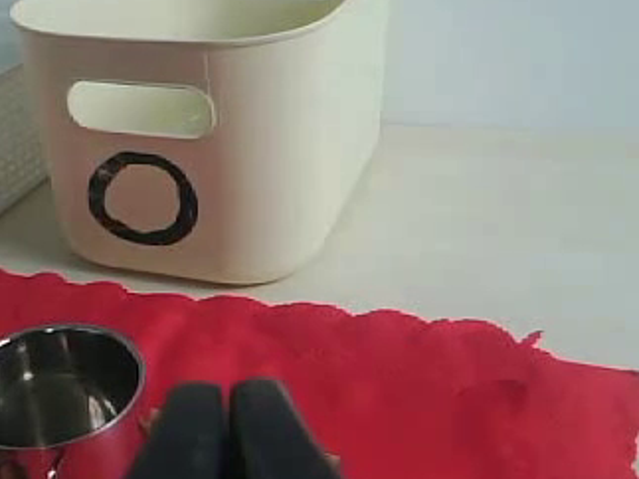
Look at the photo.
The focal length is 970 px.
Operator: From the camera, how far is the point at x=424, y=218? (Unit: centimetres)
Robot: 59.8 cm
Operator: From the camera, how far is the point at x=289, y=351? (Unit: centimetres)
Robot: 46.6 cm
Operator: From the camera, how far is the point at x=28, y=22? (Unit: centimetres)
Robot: 50.4 cm
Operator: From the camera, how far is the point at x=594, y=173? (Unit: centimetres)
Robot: 64.5 cm
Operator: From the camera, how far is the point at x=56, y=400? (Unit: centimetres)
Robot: 35.2 cm
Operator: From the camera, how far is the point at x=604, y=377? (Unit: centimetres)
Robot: 44.0 cm
